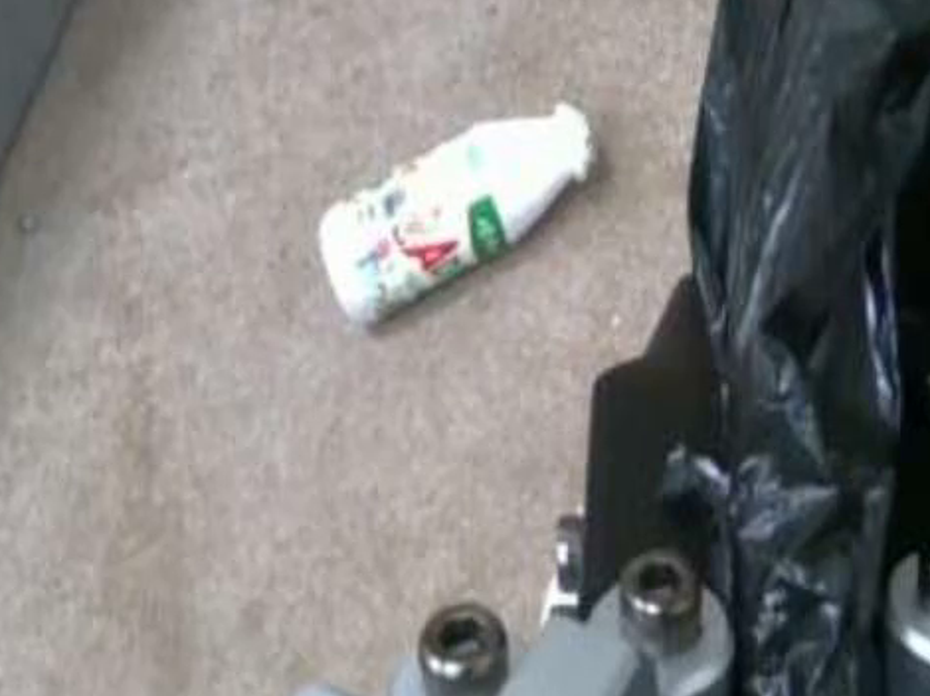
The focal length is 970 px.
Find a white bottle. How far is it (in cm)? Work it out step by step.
Location: (448, 210)
Opposite edges: (331, 275), (588, 134)
Apparent span = √((588 - 331)² + (275 - 134)²) = 293 px
True span ≈ 14.3 cm
Distance from the camera = focal length · true span / apparent span = 970 · 14.3 / 293 = 47.3 cm
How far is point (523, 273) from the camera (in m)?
0.52
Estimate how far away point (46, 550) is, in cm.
50.4
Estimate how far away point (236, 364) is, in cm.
53.3
